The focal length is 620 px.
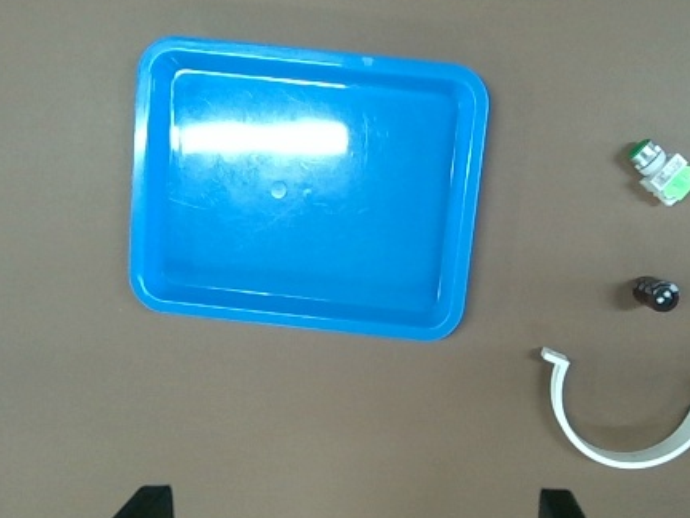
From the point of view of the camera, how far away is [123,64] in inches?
24.97

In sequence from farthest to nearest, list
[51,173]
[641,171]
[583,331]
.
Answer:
[51,173]
[583,331]
[641,171]

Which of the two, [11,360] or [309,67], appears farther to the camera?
[11,360]

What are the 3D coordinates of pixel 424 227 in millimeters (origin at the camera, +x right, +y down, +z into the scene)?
(80, -31, 620)

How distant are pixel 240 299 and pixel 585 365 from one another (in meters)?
0.360

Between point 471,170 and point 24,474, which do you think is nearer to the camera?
point 471,170

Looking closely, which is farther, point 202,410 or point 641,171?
point 202,410

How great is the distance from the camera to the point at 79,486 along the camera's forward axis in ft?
2.266

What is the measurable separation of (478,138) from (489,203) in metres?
0.068

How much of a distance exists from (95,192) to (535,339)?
474 mm

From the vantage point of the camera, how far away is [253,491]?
670 mm

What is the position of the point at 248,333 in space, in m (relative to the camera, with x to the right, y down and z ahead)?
(-0.099, 0.078, 0.651)

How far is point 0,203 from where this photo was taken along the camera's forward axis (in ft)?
2.176

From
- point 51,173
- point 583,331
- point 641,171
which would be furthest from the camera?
point 51,173

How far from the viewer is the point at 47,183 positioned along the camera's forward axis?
0.656 meters

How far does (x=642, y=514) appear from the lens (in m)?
0.628

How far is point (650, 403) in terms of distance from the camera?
2.018 ft

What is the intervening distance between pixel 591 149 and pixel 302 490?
0.464 metres

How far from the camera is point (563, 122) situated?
59.5cm

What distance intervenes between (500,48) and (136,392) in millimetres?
512

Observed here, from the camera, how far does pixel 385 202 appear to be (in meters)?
0.621

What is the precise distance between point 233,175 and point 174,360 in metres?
0.204

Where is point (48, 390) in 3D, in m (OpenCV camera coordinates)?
(-0.317, 0.142, 0.681)
